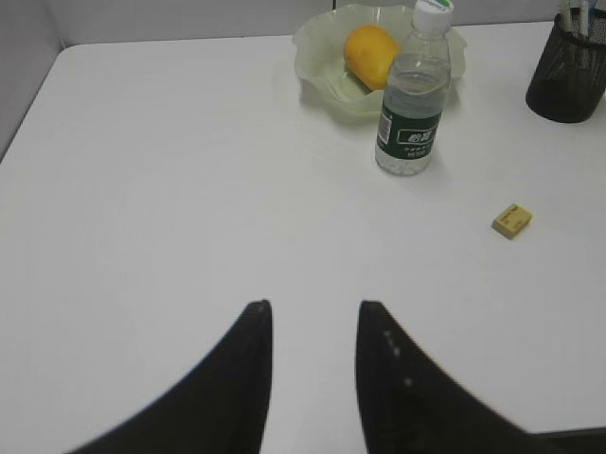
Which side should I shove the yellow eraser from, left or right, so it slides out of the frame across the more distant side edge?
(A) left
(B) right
B
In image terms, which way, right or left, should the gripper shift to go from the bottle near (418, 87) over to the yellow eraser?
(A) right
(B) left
A
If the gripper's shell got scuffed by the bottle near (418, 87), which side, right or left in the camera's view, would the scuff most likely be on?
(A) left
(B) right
B
